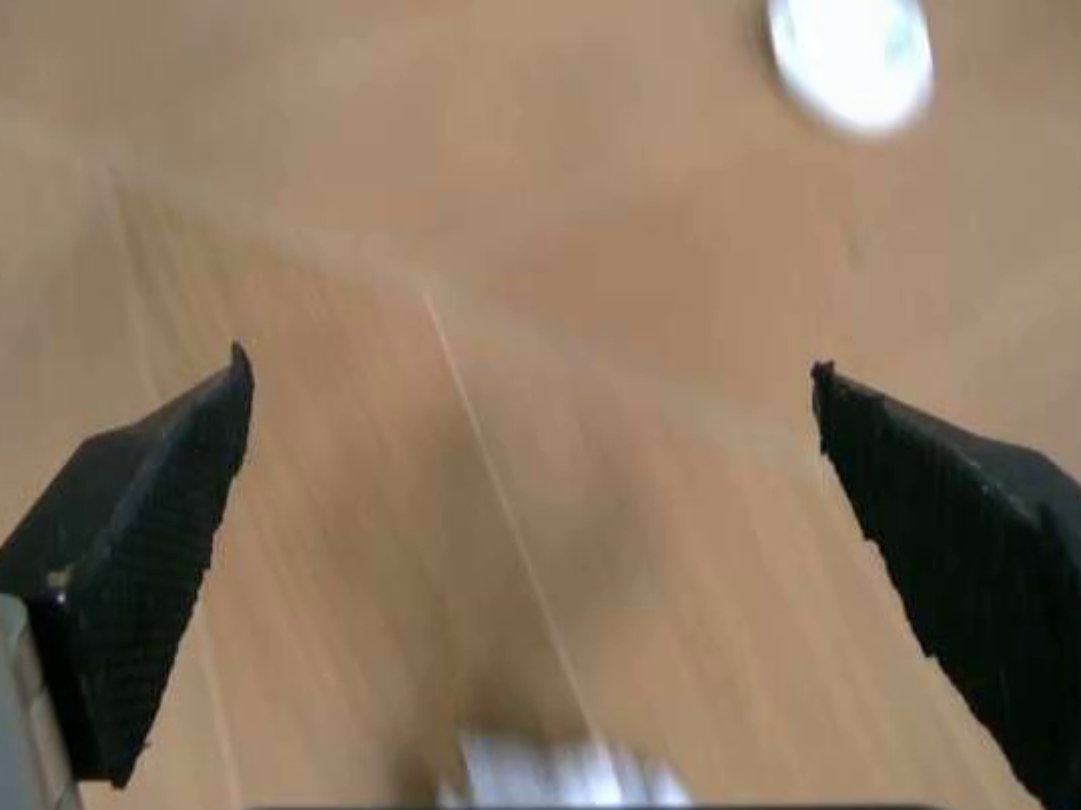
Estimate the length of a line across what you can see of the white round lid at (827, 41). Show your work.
Physical span ≈ 9.6 cm
Opposite edges: (773, 53), (924, 22)
Span in pixels = sqrt((924 - 773)^2 + (53 - 22)^2) = 154 px
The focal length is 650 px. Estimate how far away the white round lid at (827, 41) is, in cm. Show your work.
Distance from the camera = focal length * physical span / span in pixels = 650 * 9.6 / 154 = 40.5 cm
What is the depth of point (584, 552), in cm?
29.6
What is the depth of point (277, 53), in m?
0.390
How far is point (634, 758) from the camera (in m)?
0.269
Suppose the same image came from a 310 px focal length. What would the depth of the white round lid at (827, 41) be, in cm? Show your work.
Distance from the camera = focal length * physical span / span in pixels = 310 * 9.6 / 154 = 19.3 cm
